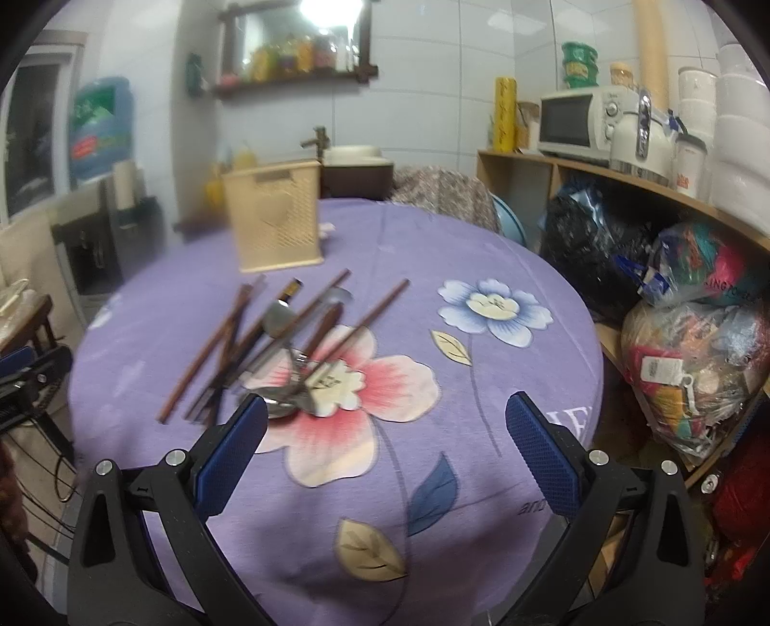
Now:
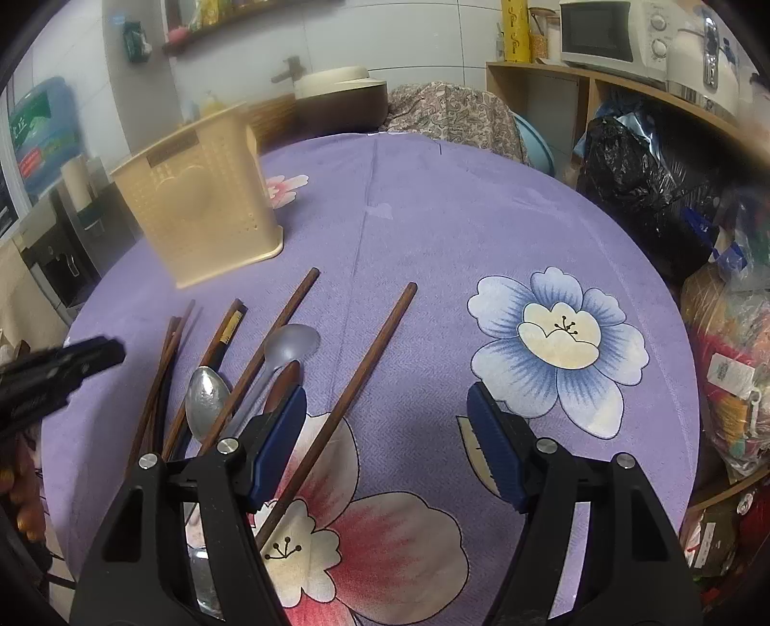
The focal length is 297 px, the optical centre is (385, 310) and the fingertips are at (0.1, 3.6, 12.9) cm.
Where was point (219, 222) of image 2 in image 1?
[289, 232]
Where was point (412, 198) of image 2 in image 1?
[409, 244]
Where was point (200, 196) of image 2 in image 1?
[282, 212]
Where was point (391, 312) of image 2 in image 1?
[393, 288]
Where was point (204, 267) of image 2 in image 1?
[267, 261]
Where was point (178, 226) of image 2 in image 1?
[261, 227]
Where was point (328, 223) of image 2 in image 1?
[352, 252]
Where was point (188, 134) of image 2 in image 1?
[285, 170]
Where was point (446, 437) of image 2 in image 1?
[423, 336]
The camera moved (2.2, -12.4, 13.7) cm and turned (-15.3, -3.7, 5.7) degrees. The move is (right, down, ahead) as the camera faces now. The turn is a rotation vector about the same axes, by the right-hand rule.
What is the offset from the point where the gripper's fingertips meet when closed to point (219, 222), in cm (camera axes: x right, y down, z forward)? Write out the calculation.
In image 1: (289, 232)
Lens distortion: too large to triangulate
Depth by eye: about 23.7 cm
Right of the camera: about -15.6 cm
Down from the camera: about -8.3 cm
Offset = (right, down, depth) - fingertips = (-15.6, -8.3, 23.7) - (0.1, 3.6, 12.9) = (-15.7, -11.9, 10.8) cm
Between the fingers? no
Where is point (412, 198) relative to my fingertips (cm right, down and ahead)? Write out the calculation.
In image 1: (409, 244)
Lens distortion: too large to triangulate
Depth by eye: about 32.8 cm
Right of the camera: about 3.1 cm
Down from the camera: about -13.1 cm
Offset = (right, down, depth) - fingertips = (3.1, -13.1, 32.8) - (0.1, 3.6, 12.9) = (3.0, -16.7, 19.9) cm
Between the fingers? no
